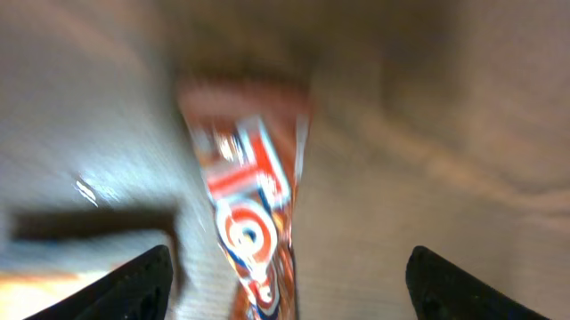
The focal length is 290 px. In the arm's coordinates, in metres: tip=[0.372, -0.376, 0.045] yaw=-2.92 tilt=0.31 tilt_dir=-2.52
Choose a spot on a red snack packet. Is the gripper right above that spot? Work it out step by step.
Red snack packet: pixel (246, 116)
Where the gripper would land: (270, 230)
Offset right in the image ~ -0.003 m
Offset up in the image ~ 0.040 m
Image right, in the arm's axes = (cos(yaw), sin(yaw)) = (cos(-2.92), sin(-2.92)) = (-0.976, -0.220)
Image up, in the arm's axes = (-sin(yaw), cos(yaw)) = (0.220, -0.976)
Move = offset right * image right + offset up * image up = -0.003 * (-0.976, -0.220) + 0.040 * (0.220, -0.976) = (0.012, -0.038) m
Goal = tip + move = (0.372, -0.376) + (0.012, -0.038) = (0.384, -0.414) m
Distance to move = sqrt(0.012**2 + (-0.038)**2) = 0.040 m
Lined up (within 0.02 m)? 0.040 >= 0.02, so no
